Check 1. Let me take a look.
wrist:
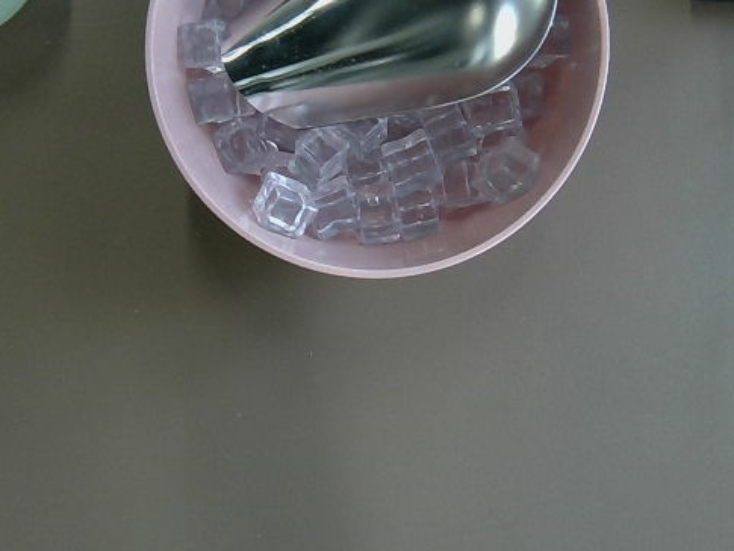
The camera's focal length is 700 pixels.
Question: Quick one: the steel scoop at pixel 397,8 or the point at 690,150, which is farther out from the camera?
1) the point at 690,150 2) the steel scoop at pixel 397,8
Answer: 1

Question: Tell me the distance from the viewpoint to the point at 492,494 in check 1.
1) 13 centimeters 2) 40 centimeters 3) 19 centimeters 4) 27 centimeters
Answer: 2

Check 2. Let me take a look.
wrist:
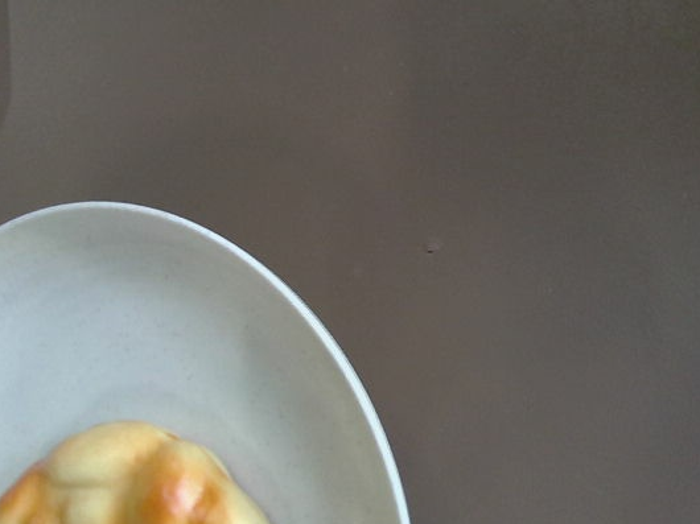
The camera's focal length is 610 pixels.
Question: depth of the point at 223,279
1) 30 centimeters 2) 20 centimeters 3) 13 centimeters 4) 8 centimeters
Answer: 2

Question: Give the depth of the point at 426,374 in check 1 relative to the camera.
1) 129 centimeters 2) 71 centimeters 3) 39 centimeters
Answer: 3

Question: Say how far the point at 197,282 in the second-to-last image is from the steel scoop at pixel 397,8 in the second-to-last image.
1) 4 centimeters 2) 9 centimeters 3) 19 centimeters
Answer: 3

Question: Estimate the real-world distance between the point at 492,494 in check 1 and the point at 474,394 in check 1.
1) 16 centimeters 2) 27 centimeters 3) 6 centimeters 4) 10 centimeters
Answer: 3

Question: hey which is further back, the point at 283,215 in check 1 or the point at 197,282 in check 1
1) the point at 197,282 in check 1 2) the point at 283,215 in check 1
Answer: 1

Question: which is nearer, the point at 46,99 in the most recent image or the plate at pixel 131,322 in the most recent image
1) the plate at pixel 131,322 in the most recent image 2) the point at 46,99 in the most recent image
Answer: 1

